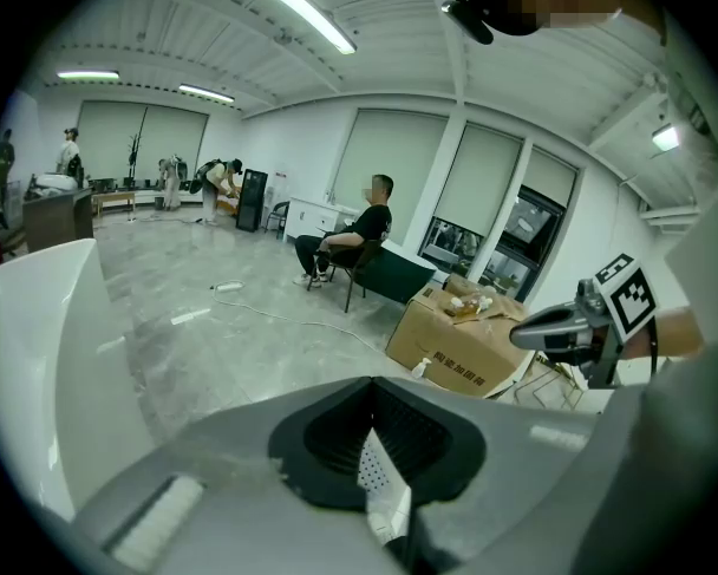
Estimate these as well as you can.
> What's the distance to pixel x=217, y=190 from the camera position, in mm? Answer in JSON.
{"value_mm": 2475}
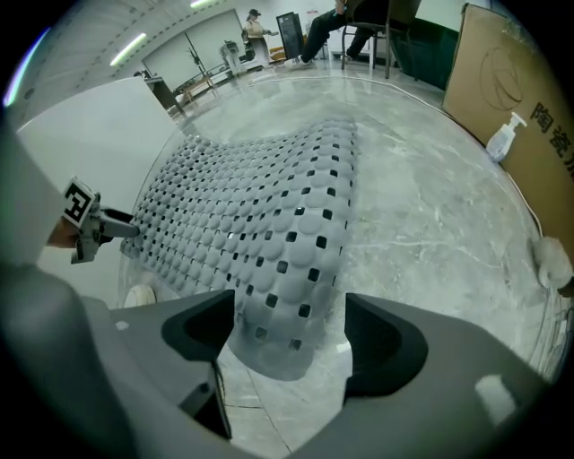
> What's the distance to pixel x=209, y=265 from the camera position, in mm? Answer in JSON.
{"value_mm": 168}
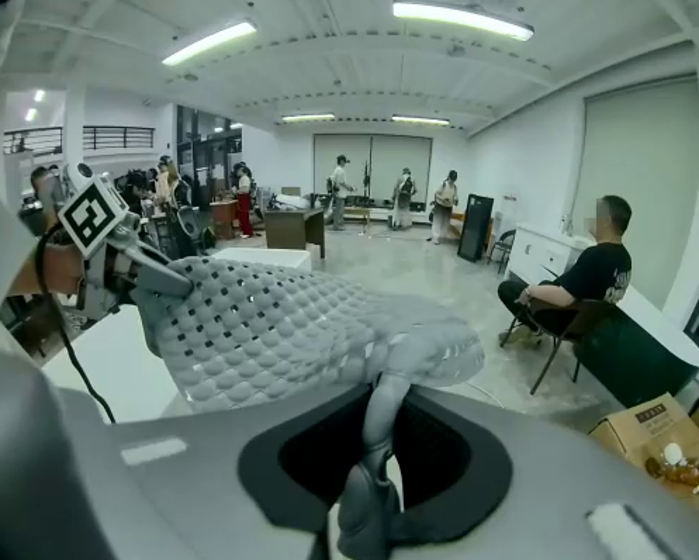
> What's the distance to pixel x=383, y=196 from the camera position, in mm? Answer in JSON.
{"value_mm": 5307}
